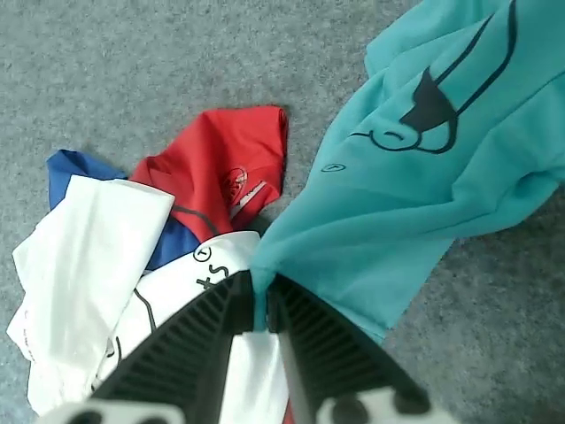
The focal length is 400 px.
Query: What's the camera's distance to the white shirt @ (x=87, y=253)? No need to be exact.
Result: 23 cm
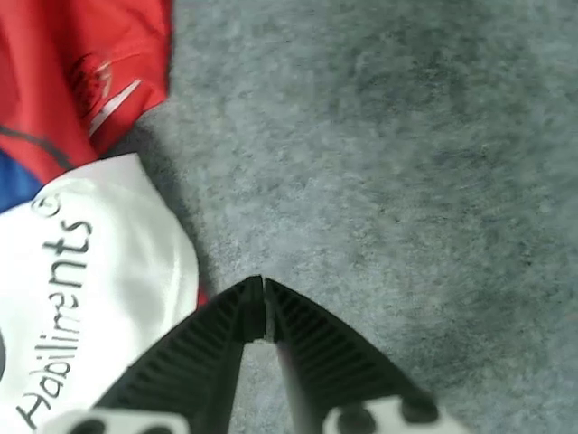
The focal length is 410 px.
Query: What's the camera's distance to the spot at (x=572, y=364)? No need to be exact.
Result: 25 cm
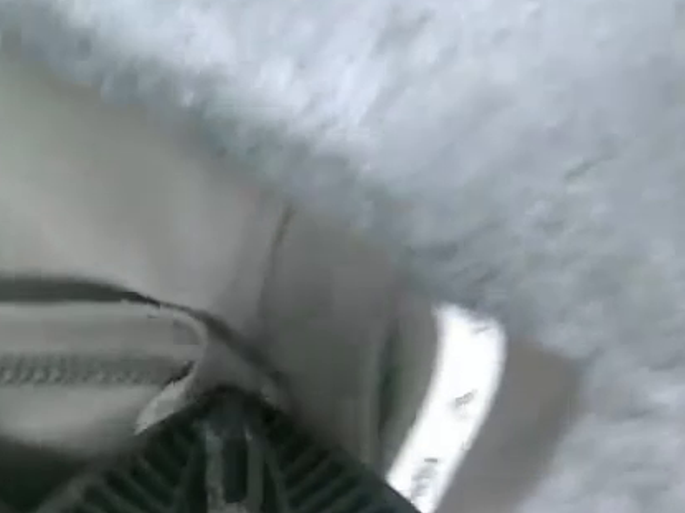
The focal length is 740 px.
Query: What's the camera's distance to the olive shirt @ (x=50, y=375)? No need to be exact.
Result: 12 cm
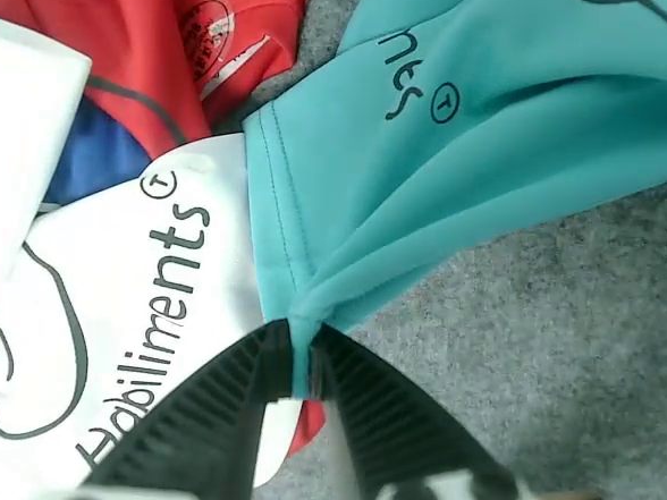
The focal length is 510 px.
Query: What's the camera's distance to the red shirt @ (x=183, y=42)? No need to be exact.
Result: 19 cm
